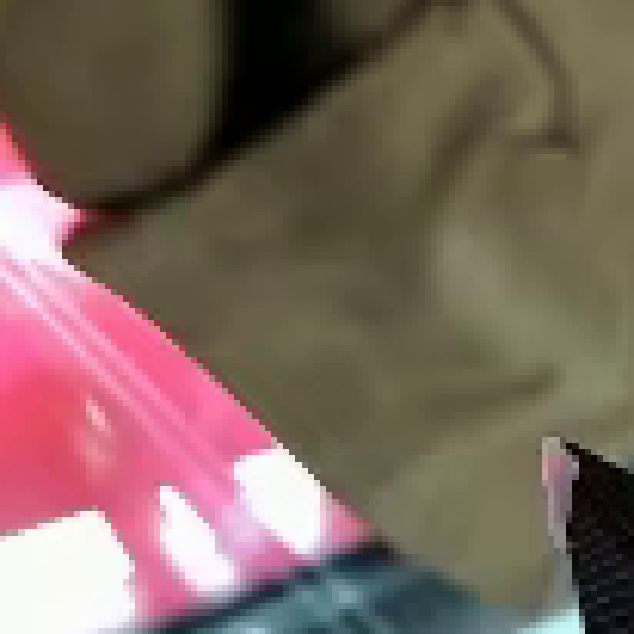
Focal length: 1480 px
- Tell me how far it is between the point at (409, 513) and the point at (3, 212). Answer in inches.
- 5.5 in
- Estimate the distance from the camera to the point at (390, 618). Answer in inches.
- 14.8 in
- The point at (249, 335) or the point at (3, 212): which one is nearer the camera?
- the point at (3, 212)
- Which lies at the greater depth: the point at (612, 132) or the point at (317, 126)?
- the point at (612, 132)
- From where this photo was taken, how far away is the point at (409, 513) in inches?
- 14.4 in
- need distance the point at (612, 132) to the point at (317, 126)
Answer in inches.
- 3.5 in
